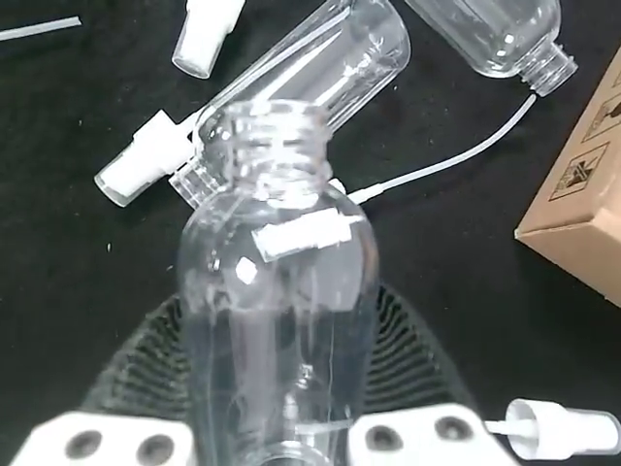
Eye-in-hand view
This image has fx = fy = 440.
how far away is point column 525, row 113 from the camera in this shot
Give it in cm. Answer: about 21.1 centimetres
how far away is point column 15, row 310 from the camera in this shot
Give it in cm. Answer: about 18.3 centimetres
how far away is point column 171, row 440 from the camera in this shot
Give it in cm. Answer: about 7.6 centimetres
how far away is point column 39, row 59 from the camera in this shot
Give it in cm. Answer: about 19.5 centimetres
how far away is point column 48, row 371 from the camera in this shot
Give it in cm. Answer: about 18.1 centimetres
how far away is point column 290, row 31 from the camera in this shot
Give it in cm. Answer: about 20.6 centimetres
